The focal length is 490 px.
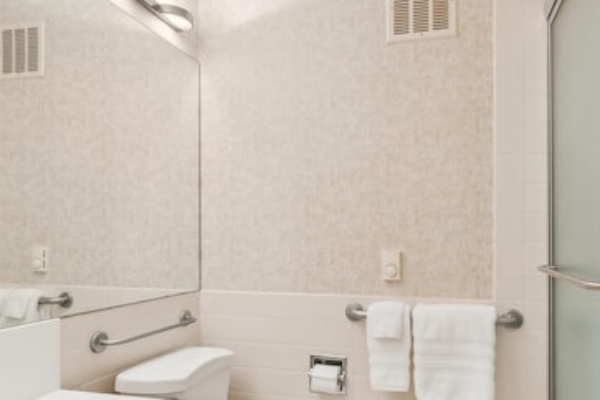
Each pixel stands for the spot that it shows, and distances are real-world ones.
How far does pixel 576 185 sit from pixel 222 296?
1.35m

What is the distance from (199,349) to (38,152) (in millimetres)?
857

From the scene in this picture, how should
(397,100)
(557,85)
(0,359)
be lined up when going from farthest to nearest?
(397,100) > (557,85) > (0,359)

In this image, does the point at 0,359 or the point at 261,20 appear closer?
the point at 0,359

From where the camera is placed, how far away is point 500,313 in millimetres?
1599

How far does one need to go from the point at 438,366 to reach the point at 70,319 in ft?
3.78

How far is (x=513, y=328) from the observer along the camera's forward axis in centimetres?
157

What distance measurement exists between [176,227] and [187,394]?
634 millimetres

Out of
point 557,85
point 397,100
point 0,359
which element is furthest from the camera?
point 397,100

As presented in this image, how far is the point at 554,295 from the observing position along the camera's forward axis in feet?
4.95

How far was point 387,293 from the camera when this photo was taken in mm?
1745

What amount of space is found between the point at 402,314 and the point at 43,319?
3.53 feet

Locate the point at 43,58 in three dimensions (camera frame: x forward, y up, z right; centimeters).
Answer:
(144, 36, -67)

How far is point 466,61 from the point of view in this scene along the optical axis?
68.3 inches

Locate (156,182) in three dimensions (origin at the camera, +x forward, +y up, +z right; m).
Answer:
(1.83, 0.05, -0.50)

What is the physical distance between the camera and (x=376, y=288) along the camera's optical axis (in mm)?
1761

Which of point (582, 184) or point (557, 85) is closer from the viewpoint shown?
point (582, 184)

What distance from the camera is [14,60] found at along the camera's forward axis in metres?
1.35

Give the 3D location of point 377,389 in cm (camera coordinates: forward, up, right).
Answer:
(163, -67, 28)

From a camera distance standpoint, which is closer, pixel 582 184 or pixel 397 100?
pixel 582 184

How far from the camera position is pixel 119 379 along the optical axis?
1.49 m

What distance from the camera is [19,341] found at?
49.3 inches

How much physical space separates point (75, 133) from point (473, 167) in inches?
50.2
